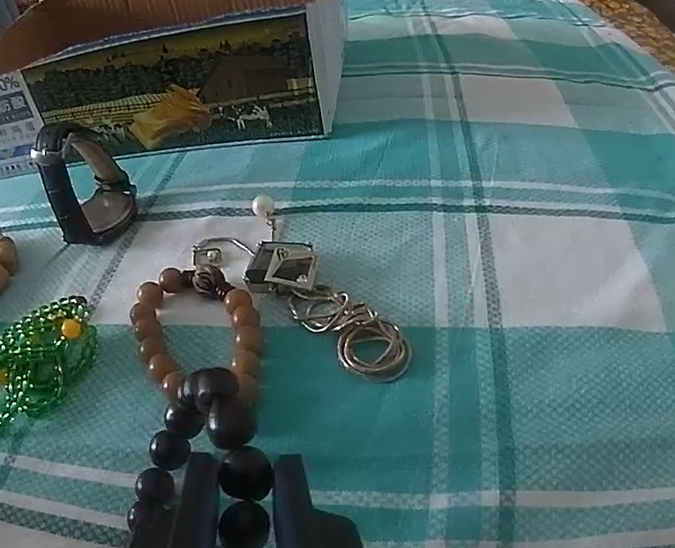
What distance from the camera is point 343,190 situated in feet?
0.93

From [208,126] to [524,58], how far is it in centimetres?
27.2

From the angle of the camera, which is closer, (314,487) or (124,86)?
(314,487)

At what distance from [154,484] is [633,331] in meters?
0.19

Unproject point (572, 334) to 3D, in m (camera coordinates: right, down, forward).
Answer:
(0.094, 0.022, 0.201)

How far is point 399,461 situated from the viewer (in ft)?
0.55

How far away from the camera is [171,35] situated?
0.28 metres

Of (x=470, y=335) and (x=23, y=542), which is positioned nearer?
(x=23, y=542)

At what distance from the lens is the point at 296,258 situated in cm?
22.7

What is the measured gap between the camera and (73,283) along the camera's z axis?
0.804 feet

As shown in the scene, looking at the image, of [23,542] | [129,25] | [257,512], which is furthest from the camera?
[129,25]

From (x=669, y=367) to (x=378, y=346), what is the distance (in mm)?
119

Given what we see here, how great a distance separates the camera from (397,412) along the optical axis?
181 mm

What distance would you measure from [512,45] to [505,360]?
35.3 centimetres

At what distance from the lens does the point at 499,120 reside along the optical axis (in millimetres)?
332

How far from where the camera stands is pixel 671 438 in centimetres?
16.1

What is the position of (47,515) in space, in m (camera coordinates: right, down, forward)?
(-0.097, 0.083, 0.153)

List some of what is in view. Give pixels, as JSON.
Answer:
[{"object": "brown wooden bead bracelet", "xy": [198, 333]}, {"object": "black bead bracelet", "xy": [202, 447]}]
